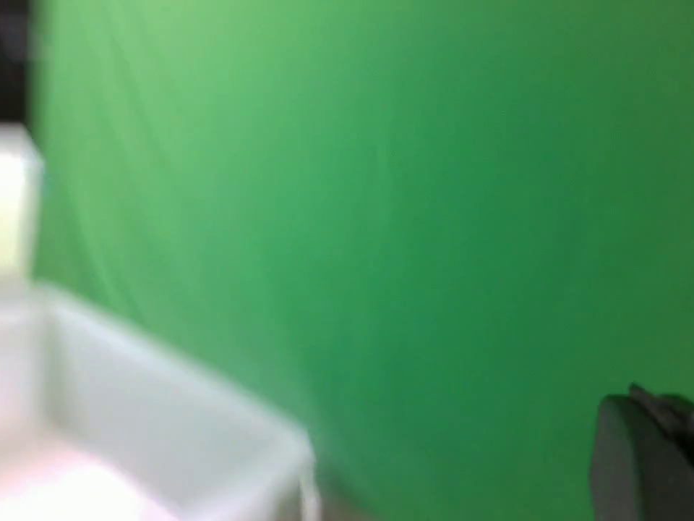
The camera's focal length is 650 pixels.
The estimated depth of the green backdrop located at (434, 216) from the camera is 55.4 cm.
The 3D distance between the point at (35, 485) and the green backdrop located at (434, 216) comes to 53.6 cm.
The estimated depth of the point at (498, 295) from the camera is 53.1 cm.
